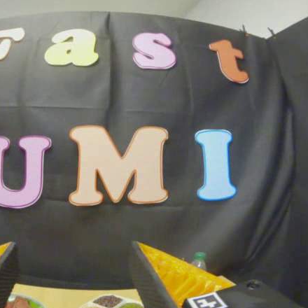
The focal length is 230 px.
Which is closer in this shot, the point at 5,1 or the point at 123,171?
the point at 123,171

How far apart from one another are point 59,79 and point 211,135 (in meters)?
0.662

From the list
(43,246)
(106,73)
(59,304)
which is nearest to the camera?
(59,304)

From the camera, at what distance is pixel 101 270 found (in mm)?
723

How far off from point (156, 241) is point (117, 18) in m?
1.162

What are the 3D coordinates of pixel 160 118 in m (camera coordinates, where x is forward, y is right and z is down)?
(0.884, 0.030, -0.155)

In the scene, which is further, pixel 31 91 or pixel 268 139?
pixel 268 139

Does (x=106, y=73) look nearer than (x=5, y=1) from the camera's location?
Yes

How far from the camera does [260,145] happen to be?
94.3 centimetres

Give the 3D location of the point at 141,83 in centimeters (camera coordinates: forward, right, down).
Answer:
(89.8, -3.9, -32.6)

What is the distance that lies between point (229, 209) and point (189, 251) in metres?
0.242

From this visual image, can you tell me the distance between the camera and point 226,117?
3.117 feet

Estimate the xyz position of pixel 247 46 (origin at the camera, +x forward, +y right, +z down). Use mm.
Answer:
(1091, 587, -669)

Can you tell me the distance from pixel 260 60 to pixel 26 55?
46.90 inches

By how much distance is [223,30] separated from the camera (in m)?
1.096

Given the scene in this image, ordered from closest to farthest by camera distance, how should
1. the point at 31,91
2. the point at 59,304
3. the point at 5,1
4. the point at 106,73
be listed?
the point at 59,304 < the point at 31,91 < the point at 106,73 < the point at 5,1

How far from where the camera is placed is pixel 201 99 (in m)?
0.942

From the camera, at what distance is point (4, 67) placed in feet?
2.575

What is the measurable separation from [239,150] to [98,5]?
1715 mm

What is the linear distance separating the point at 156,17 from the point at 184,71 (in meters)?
0.406

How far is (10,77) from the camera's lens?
782mm

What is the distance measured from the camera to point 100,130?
0.816 meters

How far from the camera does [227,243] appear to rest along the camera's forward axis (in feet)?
2.757
